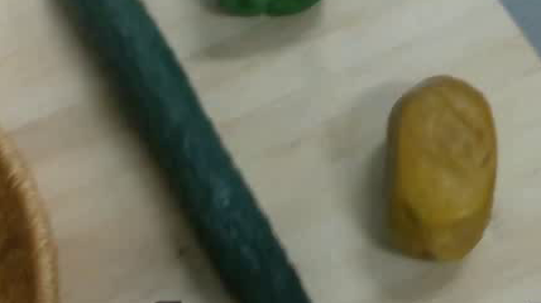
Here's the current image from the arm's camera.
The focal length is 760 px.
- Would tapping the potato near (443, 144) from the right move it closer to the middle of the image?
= yes
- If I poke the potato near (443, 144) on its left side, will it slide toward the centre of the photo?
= no
